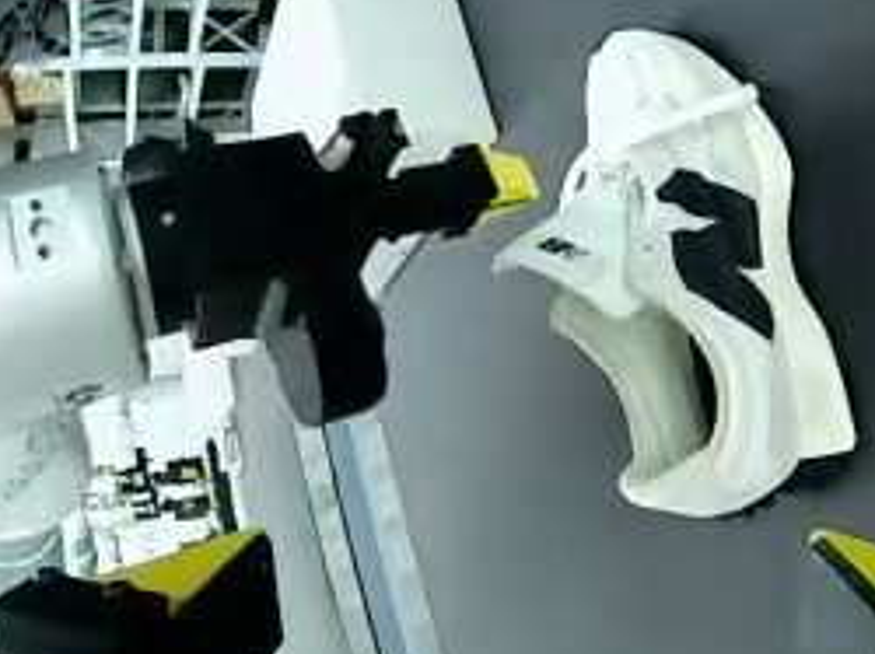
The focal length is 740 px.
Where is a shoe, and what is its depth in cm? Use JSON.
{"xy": [666, 246], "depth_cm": 36.2}
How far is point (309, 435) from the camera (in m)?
1.401
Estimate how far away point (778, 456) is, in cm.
34.1
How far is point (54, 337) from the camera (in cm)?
20.5
